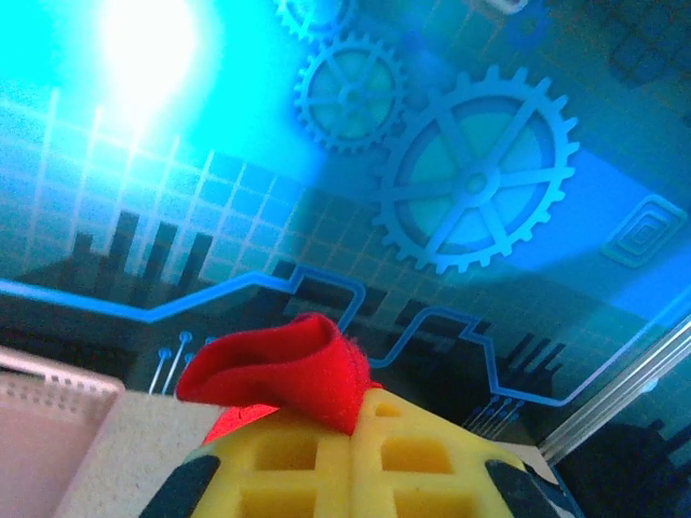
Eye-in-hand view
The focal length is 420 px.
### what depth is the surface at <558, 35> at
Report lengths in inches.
18.2 inches from the camera.

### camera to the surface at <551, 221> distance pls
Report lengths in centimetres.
Estimated at 61.4 centimetres.

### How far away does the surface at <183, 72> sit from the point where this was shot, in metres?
0.407 metres, roughly.

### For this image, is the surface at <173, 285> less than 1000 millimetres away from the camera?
Yes.

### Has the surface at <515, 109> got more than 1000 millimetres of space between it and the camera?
No.

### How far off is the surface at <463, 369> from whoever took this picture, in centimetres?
The camera is 77.1 centimetres from the surface at <463, 369>.

